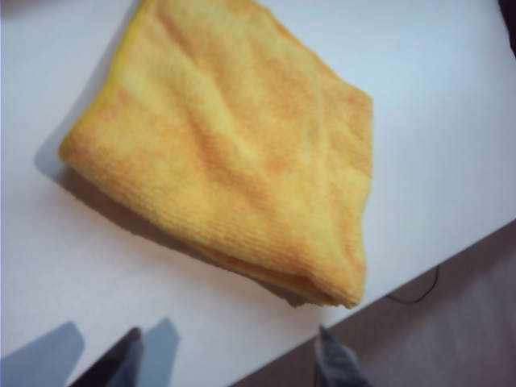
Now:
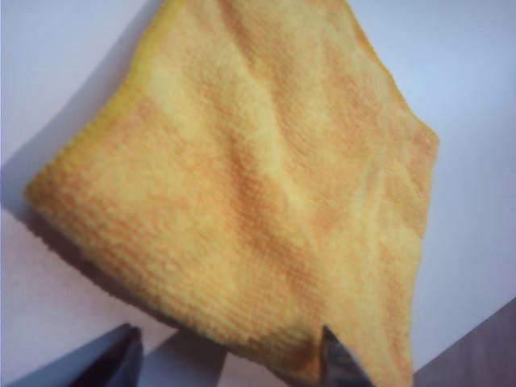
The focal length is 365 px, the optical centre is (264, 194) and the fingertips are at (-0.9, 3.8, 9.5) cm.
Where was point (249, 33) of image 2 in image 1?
[189, 41]
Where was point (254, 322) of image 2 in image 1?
[226, 228]
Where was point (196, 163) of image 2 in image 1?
[166, 129]
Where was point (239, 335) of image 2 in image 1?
[217, 236]
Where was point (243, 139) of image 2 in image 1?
[197, 110]
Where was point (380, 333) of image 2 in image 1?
[334, 241]
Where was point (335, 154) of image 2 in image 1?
[274, 117]
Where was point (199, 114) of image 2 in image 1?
[163, 98]
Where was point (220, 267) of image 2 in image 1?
[195, 193]
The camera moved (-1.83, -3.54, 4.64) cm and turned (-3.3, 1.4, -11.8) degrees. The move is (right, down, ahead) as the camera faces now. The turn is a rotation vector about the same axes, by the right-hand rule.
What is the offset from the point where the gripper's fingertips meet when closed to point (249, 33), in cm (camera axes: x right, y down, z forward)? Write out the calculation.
In image 1: (189, 41)
Lens distortion: small
Without the rotation = (189, 41) rotated by (3.3, -1.4, 11.8) degrees = (214, 1)
Parallax in x = 214 - 249 = -35 px
Pixels from centre = 214 - 264 = -50 px
Depth = (focal length × move right - pixels from centre × move ahead) / parallax = (365 × (-1.83) - (-50) × 4.64) / (-35) = (-667.95 - (-232)) / (-35) = -435.95 / (-35) = 12.5 cm
Right of the camera = (x - centre x) × depth / focal length = (249 - 264) × 12.5 / 365 = -0.5 cm
Down from the camera = (y - centre y) × depth / focal length = (33 - 194) × 12.5 / 365 = -5.5 cm
From the fingertips = (right, down, depth) - fingertips = (-0.5, -5.5, 12.5) - (-0.9, 3.8, 9.5) = (0.4, -9.3, 3.0) cm
Between the fingers? no
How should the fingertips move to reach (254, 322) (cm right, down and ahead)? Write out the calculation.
In image 1: (226, 228)
Lens distortion: small
Without the rotation = (226, 228) rotated by (3.3, -1.4, 11.8) degrees = (213, 198)
Parallax in y = 198 - 322 = -124 px
Pixels from centre = 198 - 194 = 4 px
Depth = (focal length × move down - pixels from centre × move ahead) / parallax = (365 × (-3.54) - 4 × 4.64) / (-124) = (-1292.1 - 18.56) / (-124) = -1310.66 / (-124) = 10.6 cm
Right of the camera = (x - centre x) × depth / focal length = (254 - 264) × 10.6 / 365 = -0.3 cm
Down from the camera = (y - centre y) × depth / focal length = (322 - 194) × 10.6 / 365 = 3.7 cm
From the fingertips = (right, down, depth) - fingertips = (-0.3, 3.7, 10.6) - (-0.9, 3.8, 9.5) = (0.6, -0.1, 1.1) cm
Between the fingers? maybe
